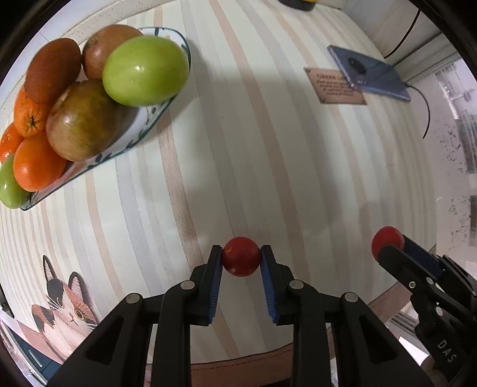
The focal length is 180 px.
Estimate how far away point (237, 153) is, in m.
0.139
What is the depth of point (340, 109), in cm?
14.9
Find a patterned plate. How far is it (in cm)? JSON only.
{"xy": [131, 139], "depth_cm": 11.0}
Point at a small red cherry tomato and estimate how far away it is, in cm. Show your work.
Location: (241, 260)
Edge pixels: (241, 236), (241, 277)
Size in the image = 277 - 236 = 41 px
True size ≈ 2.7 cm
Depth = focal length × true size / size in the image = 180 × 2.7 / 41 = 11.9 cm
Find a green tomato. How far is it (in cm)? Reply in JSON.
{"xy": [146, 74], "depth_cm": 7.3}
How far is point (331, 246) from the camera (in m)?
0.146
